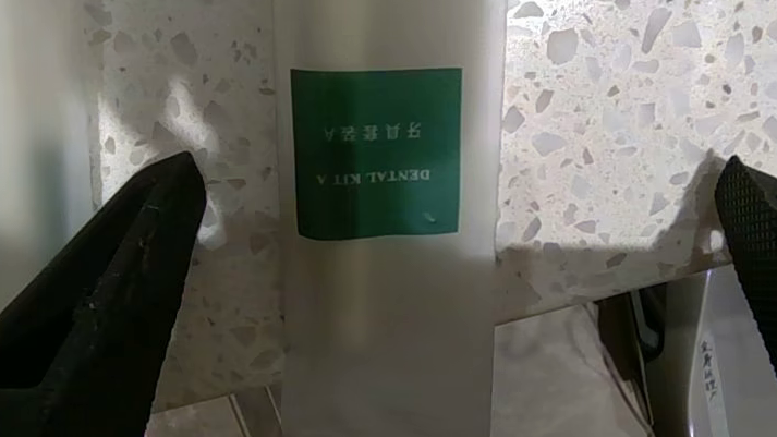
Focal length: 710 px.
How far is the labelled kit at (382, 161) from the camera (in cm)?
11.7
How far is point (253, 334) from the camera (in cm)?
13.8
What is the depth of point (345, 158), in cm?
11.3
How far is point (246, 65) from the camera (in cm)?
12.2
